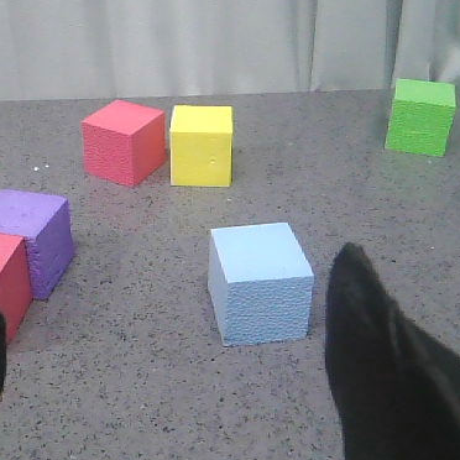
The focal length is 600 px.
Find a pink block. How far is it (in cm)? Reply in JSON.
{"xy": [124, 134], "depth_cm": 57.7}
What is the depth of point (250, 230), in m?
0.44
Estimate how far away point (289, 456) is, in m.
0.35
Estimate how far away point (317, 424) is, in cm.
37.2
